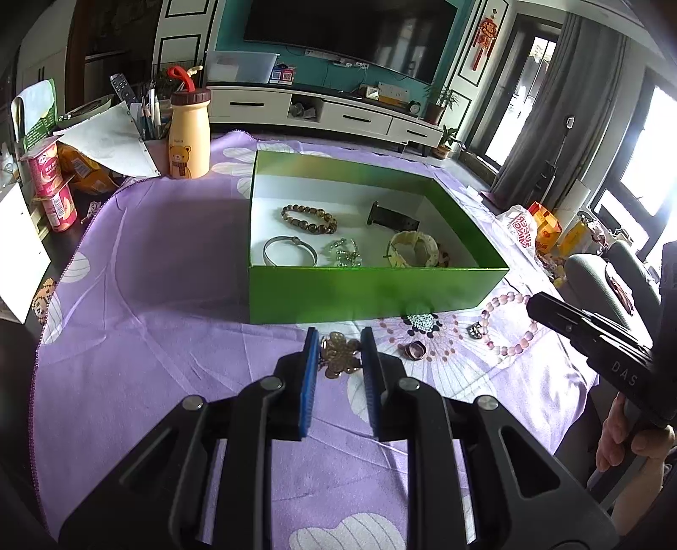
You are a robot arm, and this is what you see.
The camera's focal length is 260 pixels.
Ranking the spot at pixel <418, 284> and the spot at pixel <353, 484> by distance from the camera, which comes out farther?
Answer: the spot at pixel <418, 284>
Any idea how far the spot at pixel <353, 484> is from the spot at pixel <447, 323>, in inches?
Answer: 7.8in
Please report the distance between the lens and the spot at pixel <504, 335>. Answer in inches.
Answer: 11.1in
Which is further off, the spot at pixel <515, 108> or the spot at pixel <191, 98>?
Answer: the spot at pixel <515, 108>
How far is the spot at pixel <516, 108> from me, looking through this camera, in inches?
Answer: 80.3in
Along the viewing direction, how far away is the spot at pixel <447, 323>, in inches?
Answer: 10.7in
